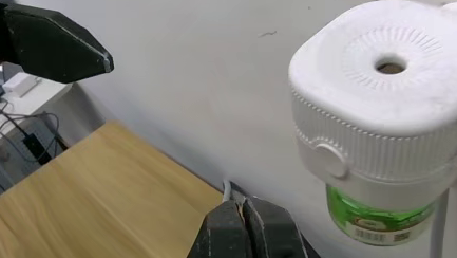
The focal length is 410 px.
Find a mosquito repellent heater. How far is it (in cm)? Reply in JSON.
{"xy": [395, 80], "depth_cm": 11.6}
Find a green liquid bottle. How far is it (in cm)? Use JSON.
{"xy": [377, 227], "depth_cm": 15.4}
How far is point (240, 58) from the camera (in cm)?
30.1
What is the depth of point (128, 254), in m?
0.42
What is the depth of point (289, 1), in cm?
22.8
